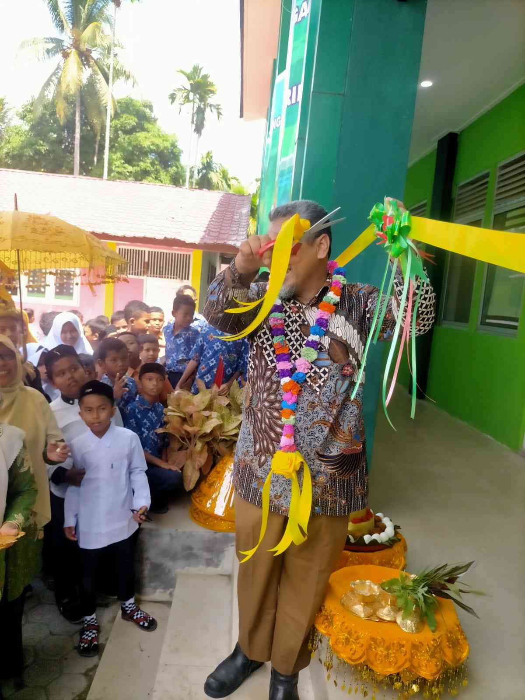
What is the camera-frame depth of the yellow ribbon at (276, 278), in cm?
129.7
